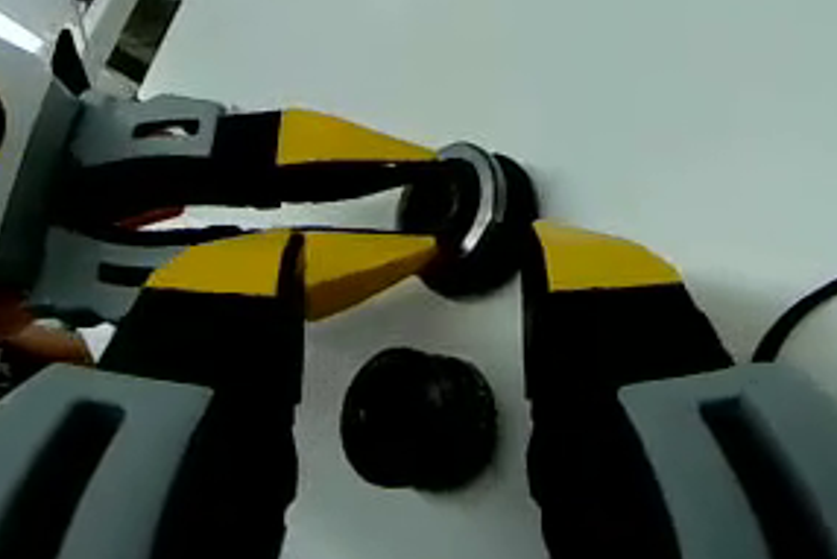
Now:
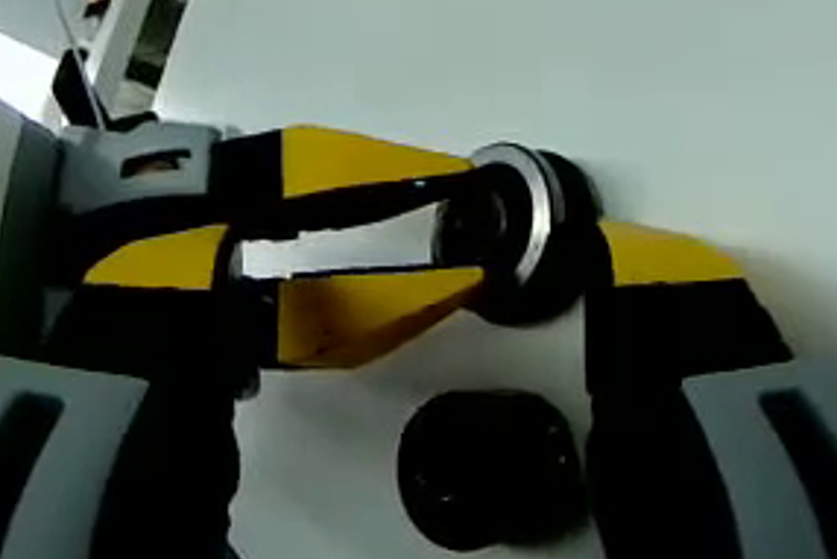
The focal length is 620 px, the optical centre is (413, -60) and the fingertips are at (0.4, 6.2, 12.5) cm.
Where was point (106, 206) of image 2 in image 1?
[115, 161]
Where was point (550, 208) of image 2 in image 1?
[494, 198]
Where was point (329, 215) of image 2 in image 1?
[311, 191]
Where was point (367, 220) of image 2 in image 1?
[342, 198]
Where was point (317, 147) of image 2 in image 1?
[309, 128]
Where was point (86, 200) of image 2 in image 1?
[96, 154]
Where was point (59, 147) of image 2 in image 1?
[80, 105]
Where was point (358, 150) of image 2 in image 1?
[343, 134]
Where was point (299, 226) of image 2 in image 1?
[284, 198]
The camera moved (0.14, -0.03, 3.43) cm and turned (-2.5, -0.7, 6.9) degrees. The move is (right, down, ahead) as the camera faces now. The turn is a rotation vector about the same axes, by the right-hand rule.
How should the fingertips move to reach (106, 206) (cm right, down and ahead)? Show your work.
Match in image 1: (115, 161)
Lens distortion: too large to triangulate
Depth ≈ 14.1 cm
Right of the camera ≈ -8.2 cm
Down from the camera ≈ 7.2 cm
Offset = (right, down, depth) - fingertips = (-8.2, 7.2, 14.1) - (0.4, 6.2, 12.5) = (-8.6, 1.0, 1.6) cm
Would the fingertips close on that exact spot? no
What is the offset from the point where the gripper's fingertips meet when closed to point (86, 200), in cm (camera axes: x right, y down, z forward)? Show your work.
Match in image 1: (96, 154)
Lens distortion: too large to triangulate
Depth ≈ 14.3 cm
Right of the camera ≈ -9.0 cm
Down from the camera ≈ 7.2 cm
Offset = (right, down, depth) - fingertips = (-9.0, 7.2, 14.3) - (0.4, 6.2, 12.5) = (-9.4, 1.0, 1.8) cm
Would the fingertips close on that exact spot? no
